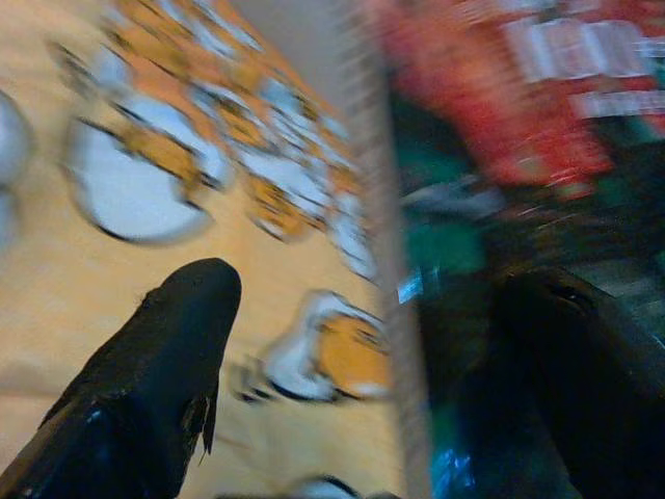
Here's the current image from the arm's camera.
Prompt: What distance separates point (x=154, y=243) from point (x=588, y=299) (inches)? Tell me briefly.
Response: Taking depth into account, point (x=154, y=243) and point (x=588, y=299) are 13.4 inches apart.

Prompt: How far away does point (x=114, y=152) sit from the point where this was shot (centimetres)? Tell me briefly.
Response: Point (x=114, y=152) appears at a camera distance of 38.0 centimetres.

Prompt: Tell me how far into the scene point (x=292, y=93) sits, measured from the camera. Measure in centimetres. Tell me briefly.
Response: The z-distance from the camera to point (x=292, y=93) is 103.9 centimetres.

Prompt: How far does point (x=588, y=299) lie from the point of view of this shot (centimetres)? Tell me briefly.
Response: The range from the camera to point (x=588, y=299) is 7.5 centimetres.

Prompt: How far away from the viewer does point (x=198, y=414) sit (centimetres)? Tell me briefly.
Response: Point (x=198, y=414) has a depth from the camera of 7.7 centimetres.

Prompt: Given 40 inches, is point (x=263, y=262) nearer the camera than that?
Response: Yes

